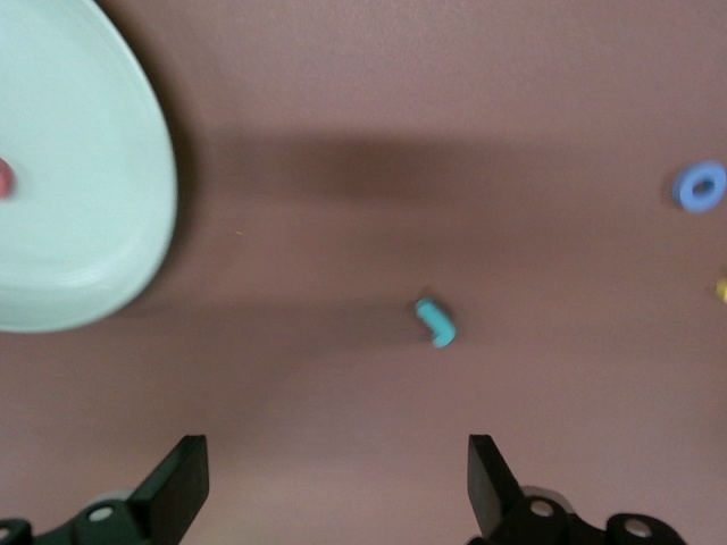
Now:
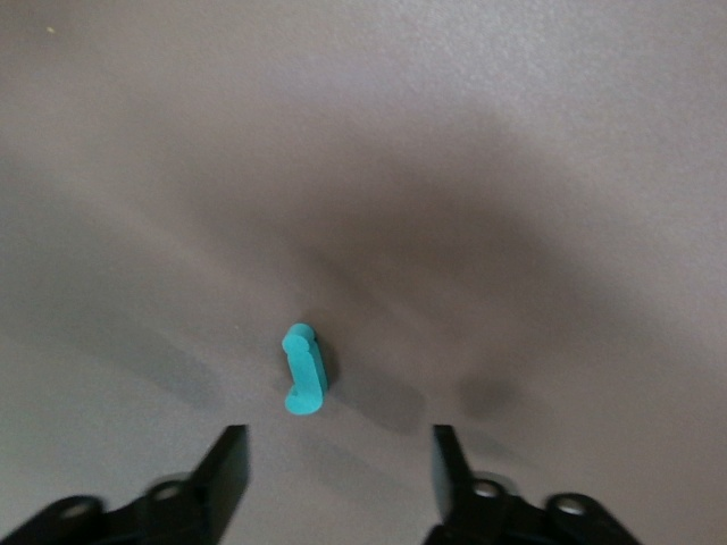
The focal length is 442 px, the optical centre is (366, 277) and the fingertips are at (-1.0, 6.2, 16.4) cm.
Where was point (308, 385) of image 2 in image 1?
[441, 328]
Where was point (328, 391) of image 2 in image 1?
[454, 325]
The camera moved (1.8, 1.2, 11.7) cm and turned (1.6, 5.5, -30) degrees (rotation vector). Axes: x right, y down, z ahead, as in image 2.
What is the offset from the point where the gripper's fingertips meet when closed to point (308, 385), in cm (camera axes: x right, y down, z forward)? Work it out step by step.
Match in image 1: (441, 328)
Lens distortion: small
Corrected for the turn = (441, 328) rotated by (-1.6, -5.5, 30) degrees = (362, 359)
Shift in x = 362 - 308 = 54 px
Pixels from centre = 362 - 366 = -4 px
Depth = (focal length * move right - pixels from centre * move ahead) / shift = (442 * 1.8 - (-4) * 11.7) / 54 = (795.6 - (-46.8)) / 54 = 842.4 / 54 = 15.6 cm
Right of the camera = (x - centre x) * depth / focal length = (308 - 366) * 15.6 / 442 = -2.0 cm
Down from the camera = (y - centre y) * depth / focal length = (385 - 277) * 15.6 / 442 = 3.8 cm
From the fingertips = (right, down, depth) - fingertips = (-2.0, 3.8, 15.6) - (-1.0, 6.2, 16.4) = (-1.0, -2.4, -0.8) cm
Between the fingers? no
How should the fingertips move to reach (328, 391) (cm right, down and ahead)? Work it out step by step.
Match in image 1: (454, 325)
Lens distortion: small
Corrected for the turn = (454, 325) rotated by (-1.6, -5.5, 30) degrees = (374, 363)
Shift in x = 374 - 328 = 46 px
Pixels from centre = 374 - 366 = 8 px
Depth = (focal length * move right - pixels from centre * move ahead) / shift = (442 * 1.8 - 8 * 11.7) / 46 = (795.6 - 93.6) / 46 = 702 / 46 = 15.3 cm
Right of the camera = (x - centre x) * depth / focal length = (328 - 366) * 15.3 / 442 = -1.3 cm
Down from the camera = (y - centre y) * depth / focal length = (391 - 277) * 15.3 / 442 = 3.9 cm
From the fingertips = (right, down, depth) - fingertips = (-1.3, 3.9, 15.3) - (-1.0, 6.2, 16.4) = (-0.3, -2.3, -1.1) cm
Between the fingers? no
